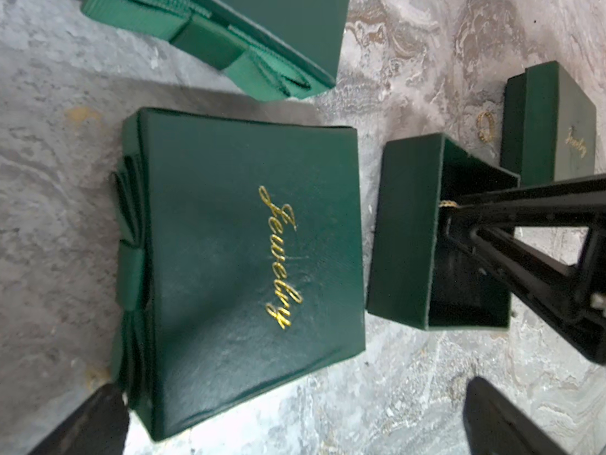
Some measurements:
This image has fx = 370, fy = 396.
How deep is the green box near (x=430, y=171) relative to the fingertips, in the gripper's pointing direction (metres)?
0.089 metres
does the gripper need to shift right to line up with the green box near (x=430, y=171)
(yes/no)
yes
